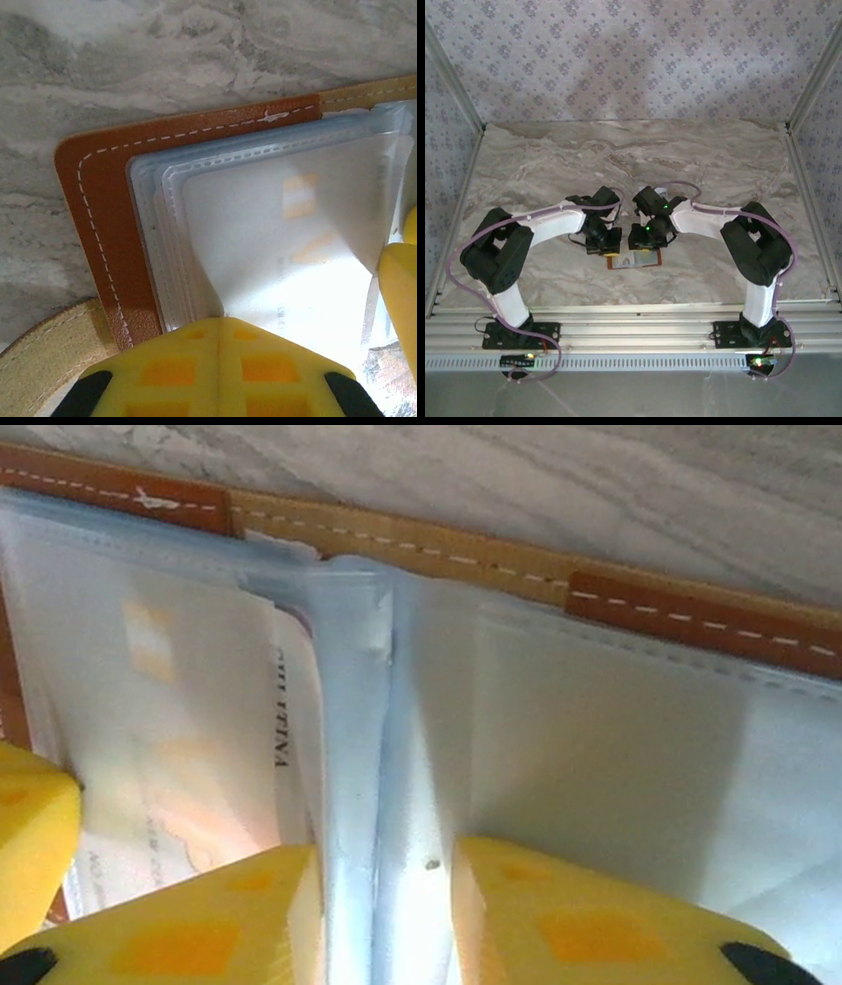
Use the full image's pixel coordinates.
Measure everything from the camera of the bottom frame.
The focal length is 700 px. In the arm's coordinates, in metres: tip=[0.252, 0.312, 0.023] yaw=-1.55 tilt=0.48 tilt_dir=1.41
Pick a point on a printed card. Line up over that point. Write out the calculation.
Printed card: pixel (192, 734)
Spot straight below the gripper: (393, 866)
Error right in the image ≈ -0.031 m
Error up in the image ≈ 0.015 m
Image right, in the arm's axes = (cos(yaw), sin(yaw)) = (cos(-1.55), sin(-1.55)) = (0.021, -1.000)
Image up, in the arm's axes = (-sin(yaw), cos(yaw)) = (1.000, 0.021)
Move = error right × image right + error up × image up = -0.031 × (0.021, -1.000) + 0.015 × (1.000, 0.021) = (0.014, 0.031) m
Goal = tip + move = (0.252, 0.312) + (0.014, 0.031) = (0.266, 0.343) m
Length of the move = √(0.014² + 0.031²) = 0.034 m
Lined up before moving (within 0.02 m)? 0.034 ≥ 0.02, so no
